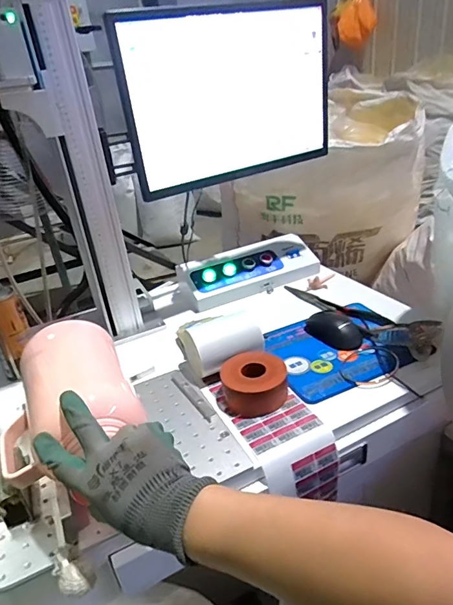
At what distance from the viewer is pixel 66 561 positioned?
0.418 meters

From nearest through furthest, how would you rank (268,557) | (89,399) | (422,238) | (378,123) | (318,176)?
(268,557) < (89,399) < (422,238) < (318,176) < (378,123)

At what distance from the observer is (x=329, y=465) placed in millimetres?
561

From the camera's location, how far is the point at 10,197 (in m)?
1.737

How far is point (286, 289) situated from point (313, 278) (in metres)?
0.065

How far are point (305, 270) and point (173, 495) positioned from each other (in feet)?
2.252

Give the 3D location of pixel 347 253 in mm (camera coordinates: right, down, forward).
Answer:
(358, -144, 1254)

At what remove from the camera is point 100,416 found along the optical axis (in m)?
0.472

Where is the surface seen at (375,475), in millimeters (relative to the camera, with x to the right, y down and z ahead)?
(233, 272, 667)

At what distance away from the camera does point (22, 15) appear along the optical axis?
58.4 cm

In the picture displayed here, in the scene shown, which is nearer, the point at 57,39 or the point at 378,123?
the point at 57,39

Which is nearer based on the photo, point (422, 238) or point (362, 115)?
point (422, 238)

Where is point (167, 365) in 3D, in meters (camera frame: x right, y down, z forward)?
(-0.101, 0.107, 0.725)

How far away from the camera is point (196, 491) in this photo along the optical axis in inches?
14.38

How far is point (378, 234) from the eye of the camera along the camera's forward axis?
126.3cm

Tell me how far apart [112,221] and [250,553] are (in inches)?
22.85

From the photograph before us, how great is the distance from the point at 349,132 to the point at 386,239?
35.6cm

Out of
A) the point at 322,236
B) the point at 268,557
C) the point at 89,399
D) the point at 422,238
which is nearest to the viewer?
the point at 268,557

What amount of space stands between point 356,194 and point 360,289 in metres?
0.412

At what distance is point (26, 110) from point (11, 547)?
568mm

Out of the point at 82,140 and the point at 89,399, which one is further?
the point at 82,140

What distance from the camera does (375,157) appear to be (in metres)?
1.103

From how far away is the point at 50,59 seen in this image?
2.036 ft
